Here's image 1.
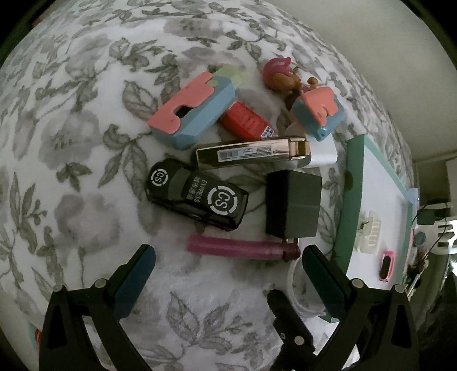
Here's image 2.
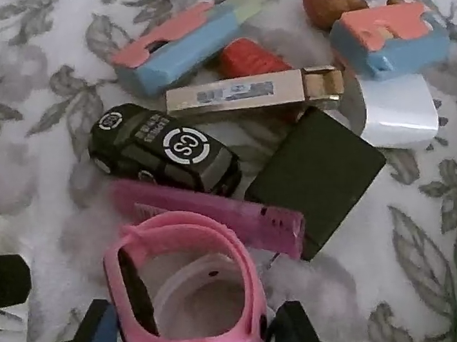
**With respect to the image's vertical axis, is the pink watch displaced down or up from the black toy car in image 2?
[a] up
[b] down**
[b] down

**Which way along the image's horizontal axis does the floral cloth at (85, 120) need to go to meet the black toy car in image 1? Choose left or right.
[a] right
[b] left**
[a] right

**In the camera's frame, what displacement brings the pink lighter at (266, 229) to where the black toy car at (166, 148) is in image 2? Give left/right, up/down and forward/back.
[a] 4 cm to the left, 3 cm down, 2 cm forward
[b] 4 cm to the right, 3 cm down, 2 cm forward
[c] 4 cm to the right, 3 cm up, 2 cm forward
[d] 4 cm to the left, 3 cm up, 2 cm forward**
[d] 4 cm to the left, 3 cm up, 2 cm forward

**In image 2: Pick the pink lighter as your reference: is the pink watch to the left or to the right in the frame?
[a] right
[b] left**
[b] left

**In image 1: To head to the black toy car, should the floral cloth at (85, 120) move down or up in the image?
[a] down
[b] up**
[a] down

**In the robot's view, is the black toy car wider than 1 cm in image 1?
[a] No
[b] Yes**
[b] Yes

